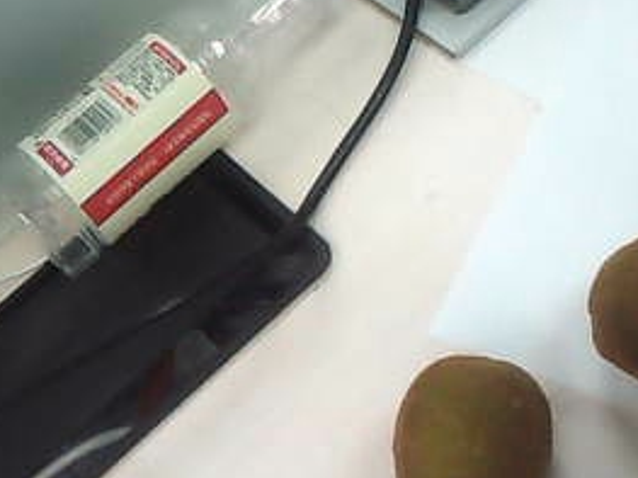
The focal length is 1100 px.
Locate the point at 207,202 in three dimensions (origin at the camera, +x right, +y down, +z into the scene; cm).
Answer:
(-5.3, -1.7, 52.3)

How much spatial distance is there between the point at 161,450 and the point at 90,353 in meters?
0.056

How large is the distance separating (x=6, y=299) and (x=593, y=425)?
11.11 inches

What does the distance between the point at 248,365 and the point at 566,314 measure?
0.451ft

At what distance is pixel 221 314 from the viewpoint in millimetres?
494

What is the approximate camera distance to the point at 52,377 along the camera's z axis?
495 mm

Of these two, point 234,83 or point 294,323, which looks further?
point 234,83

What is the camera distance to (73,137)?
49.1 cm

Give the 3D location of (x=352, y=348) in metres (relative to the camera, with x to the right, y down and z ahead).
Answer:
(0.015, 0.047, 0.474)

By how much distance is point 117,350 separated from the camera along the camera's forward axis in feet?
1.615

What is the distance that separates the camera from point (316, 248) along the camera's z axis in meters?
0.500

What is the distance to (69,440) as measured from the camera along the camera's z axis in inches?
18.96

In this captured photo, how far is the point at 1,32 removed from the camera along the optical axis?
19.23 inches

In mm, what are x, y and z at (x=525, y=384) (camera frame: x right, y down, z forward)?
(74, 52, 399)

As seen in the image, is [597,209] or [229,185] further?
[229,185]

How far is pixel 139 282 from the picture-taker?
0.510 meters

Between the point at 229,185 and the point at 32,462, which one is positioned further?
the point at 229,185

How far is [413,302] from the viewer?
47.7 centimetres

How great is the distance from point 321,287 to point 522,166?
0.105m

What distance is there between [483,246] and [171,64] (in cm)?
16.4

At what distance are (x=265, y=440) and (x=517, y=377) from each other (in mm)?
118
